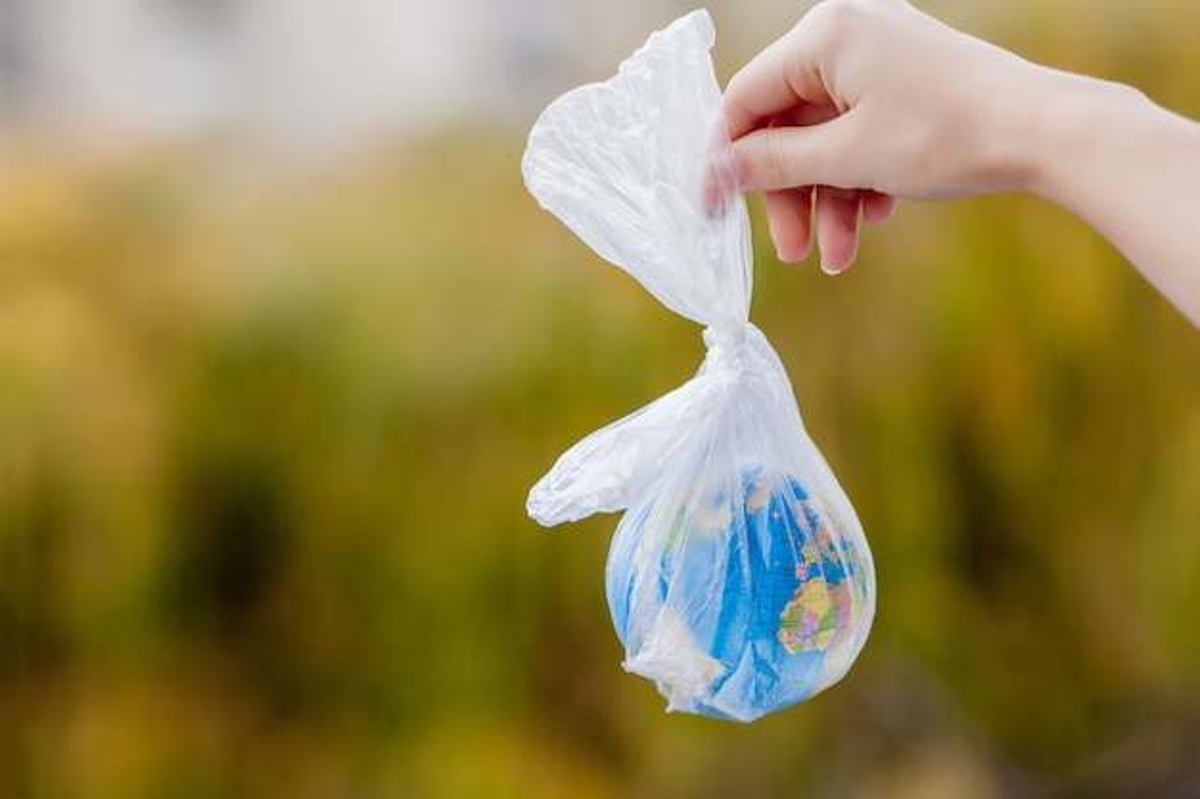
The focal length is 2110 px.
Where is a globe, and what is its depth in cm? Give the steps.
Pixel: (738, 594)
Opposite edges: (606, 577), (873, 612)
Span in pixels = sqrt((873 - 606)**2 + (612 - 577)**2) = 269 px
Real span ~ 11.2 cm
Distance = focal length * real span / span in pixels = 2110 * 11.2 / 269 = 87.9 cm
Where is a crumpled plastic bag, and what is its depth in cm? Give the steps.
Pixel: (712, 443)
Opposite edges: (625, 64), (763, 713)
Span in pixels = sqrt((763 - 625)**2 + (713 - 64)**2) = 664 px
Real span ~ 28.6 cm
Distance = focal length * real span / span in pixels = 2110 * 28.6 / 664 = 90.9 cm
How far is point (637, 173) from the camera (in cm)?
93.4
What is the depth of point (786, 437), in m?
0.921
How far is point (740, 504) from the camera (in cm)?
89.6
